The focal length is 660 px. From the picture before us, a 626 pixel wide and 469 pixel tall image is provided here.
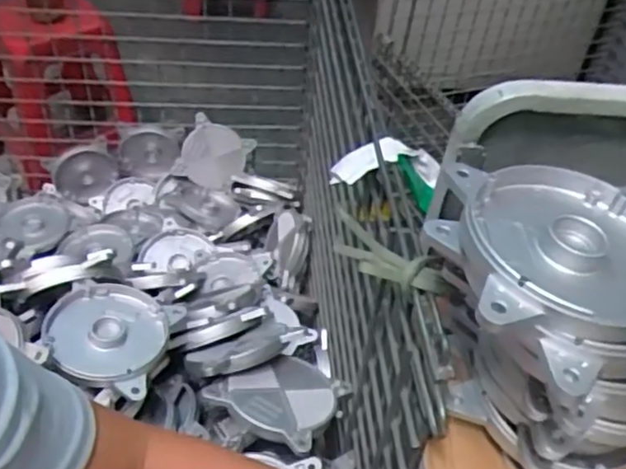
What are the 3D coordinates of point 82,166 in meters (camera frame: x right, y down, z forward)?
(-0.486, -0.142, 1.387)

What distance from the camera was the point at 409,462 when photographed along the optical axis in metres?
0.566

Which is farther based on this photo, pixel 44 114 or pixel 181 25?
pixel 44 114

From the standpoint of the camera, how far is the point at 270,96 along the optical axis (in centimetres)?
133.2

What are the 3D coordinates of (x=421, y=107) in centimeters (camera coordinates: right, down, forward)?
(26.9, -31.4, 163.4)

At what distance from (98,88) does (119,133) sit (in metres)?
0.101

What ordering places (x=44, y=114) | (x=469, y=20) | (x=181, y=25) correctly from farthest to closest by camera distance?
(x=469, y=20)
(x=44, y=114)
(x=181, y=25)

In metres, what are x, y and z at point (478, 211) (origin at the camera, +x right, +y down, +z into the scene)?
(0.109, -0.015, 0.434)

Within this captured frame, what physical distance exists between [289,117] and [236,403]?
0.742 metres

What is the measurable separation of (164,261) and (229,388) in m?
0.419

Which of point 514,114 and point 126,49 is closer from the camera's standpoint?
point 514,114

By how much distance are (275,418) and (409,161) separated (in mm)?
334

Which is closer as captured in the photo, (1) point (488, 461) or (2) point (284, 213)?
(1) point (488, 461)

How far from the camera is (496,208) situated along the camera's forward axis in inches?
17.71

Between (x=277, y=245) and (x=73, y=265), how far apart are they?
47.4 cm

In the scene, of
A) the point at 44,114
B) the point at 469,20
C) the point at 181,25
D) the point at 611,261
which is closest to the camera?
the point at 611,261

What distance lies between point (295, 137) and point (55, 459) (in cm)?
111.4

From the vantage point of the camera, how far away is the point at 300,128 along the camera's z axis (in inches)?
54.49

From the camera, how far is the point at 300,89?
4.328ft

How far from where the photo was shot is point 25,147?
1.408 metres

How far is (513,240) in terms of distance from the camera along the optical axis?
0.435 metres

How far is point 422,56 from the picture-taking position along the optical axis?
172.1cm

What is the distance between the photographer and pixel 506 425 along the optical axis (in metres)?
0.498
